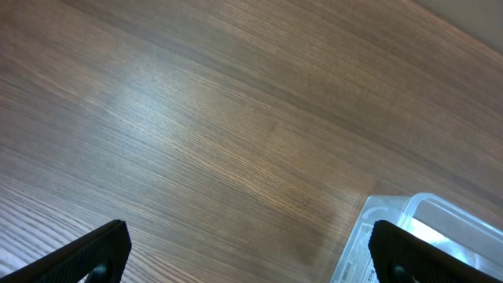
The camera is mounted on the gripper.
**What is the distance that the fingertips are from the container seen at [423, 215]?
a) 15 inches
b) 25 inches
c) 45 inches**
a)

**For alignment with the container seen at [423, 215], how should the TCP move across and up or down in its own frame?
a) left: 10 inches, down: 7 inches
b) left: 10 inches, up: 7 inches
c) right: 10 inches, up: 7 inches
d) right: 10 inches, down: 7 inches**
d)

